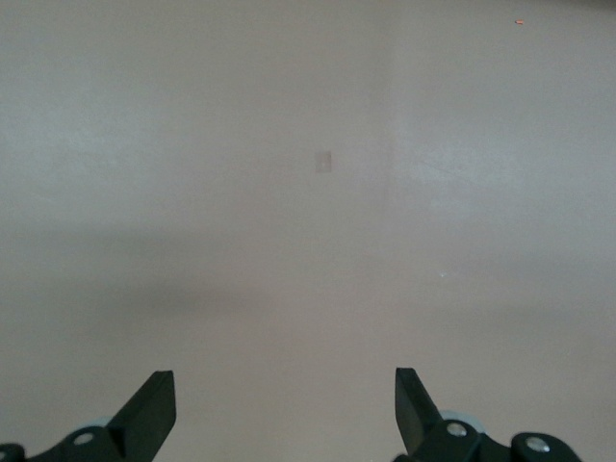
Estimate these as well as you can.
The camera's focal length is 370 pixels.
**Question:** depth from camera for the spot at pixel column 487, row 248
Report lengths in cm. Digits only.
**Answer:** 56.1

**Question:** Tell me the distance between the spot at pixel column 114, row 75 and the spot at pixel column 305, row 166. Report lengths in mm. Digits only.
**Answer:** 293

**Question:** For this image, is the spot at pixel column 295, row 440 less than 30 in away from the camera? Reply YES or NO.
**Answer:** YES

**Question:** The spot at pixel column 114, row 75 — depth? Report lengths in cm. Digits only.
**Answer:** 51.1

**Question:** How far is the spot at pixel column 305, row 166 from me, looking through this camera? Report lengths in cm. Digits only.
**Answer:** 53.6

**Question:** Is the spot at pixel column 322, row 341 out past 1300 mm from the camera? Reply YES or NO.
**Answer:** NO

